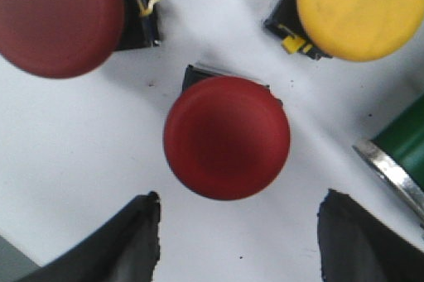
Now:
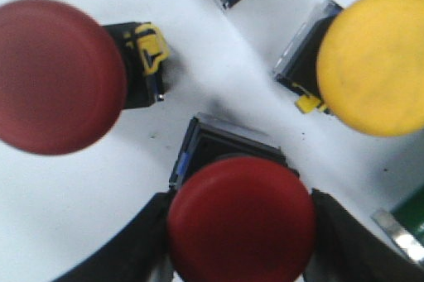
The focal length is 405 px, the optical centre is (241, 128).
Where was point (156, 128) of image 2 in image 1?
[153, 77]
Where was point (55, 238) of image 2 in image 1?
[61, 181]
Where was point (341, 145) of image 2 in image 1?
[327, 91]
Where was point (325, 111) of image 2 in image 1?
[310, 52]
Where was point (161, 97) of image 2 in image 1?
[156, 42]
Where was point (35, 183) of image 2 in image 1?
[41, 129]
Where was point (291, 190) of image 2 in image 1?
[275, 107]
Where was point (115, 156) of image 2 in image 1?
[115, 104]
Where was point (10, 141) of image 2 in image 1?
[21, 63]
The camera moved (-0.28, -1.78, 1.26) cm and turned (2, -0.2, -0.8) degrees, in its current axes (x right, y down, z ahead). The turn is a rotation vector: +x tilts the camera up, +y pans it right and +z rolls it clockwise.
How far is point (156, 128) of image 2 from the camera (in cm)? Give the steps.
Same point in image 1: (153, 77)
Lens distortion: small
Without the rotation = (153, 77) rotated by (-2, 0.2, 0.8) degrees = (155, 90)
Parallax in y = 90 − 128 = -38 px
Pixels from centre = 90 − 128 = -38 px
Depth = (focal length × move down − pixels from centre × move ahead) ÷ parallax = (405 × (-1.78) − (-38) × 1.26) ÷ (-38) = (-720.9 − (-47.88)) ÷ (-38) = -673.02 ÷ (-38) = 17.7 cm
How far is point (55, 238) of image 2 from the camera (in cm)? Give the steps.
Same point in image 1: (61, 181)
Lens distortion: small
Without the rotation = (61, 181) rotated by (-2, 0.2, 0.8) degrees = (61, 193)
Parallax in y = 193 − 238 = -45 px
Pixels from centre = 193 − 128 = 65 px
Depth = (focal length × move down − pixels from centre × move ahead) ÷ parallax = (405 × (-1.78) − 65 × 1.26) ÷ (-45) = (-720.9 − 81.9) ÷ (-45) = -802.8 ÷ (-45) = 17.8 cm
